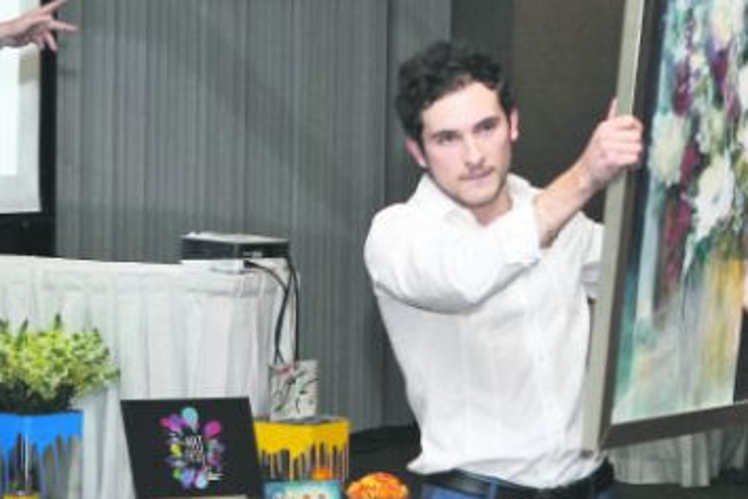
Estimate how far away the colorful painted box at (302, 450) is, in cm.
594.5
